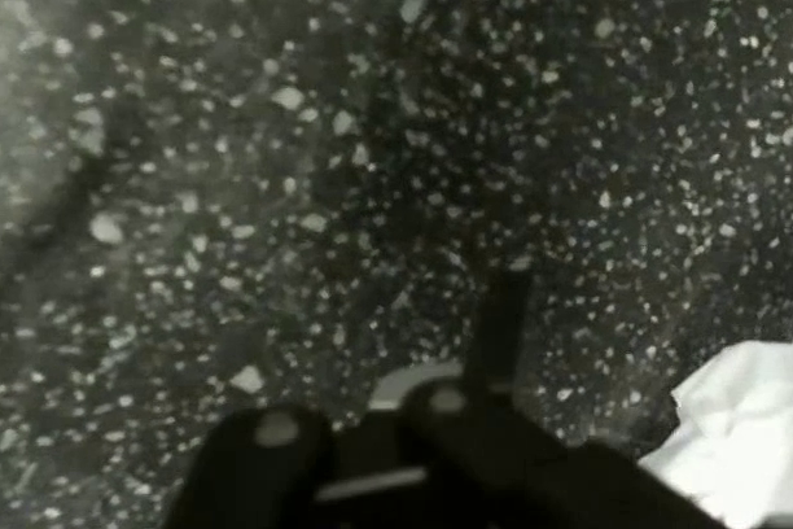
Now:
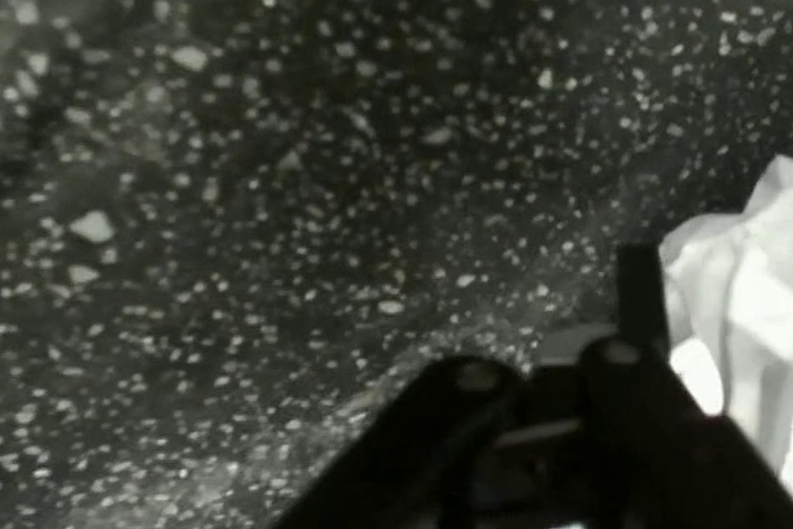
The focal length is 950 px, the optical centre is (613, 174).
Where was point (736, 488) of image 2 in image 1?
on the gripper
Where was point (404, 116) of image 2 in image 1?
[490, 249]
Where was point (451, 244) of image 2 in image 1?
[547, 360]
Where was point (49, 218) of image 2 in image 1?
[214, 374]
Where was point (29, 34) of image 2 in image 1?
[192, 220]
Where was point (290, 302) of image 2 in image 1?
hidden
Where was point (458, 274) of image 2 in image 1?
[557, 388]
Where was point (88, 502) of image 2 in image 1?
out of view
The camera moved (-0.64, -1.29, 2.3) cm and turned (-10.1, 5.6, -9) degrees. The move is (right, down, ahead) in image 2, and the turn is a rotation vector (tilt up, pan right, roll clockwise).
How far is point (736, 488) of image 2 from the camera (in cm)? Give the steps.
Match in image 1: it moves with the camera, so can't triangulate
Depth ≈ 9.1 cm
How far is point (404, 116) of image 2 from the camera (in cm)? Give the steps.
Match in image 1: (490, 249)
Lens distortion: small
Without the rotation = (490, 249) rotated by (10.1, -5.6, 9) degrees = (396, 53)
Shift in y = 53 - 116 = -63 px
Pixels from centre = 53 - 174 = -121 px
Depth = (focal length · move down - pixels from centre · move ahead) / shift = (950 · (-1.29) - (-121) · 2.3) / (-63) = (-1225.5 - (-278.3)) / (-63) = -947.2 / (-63) = 15.0 cm
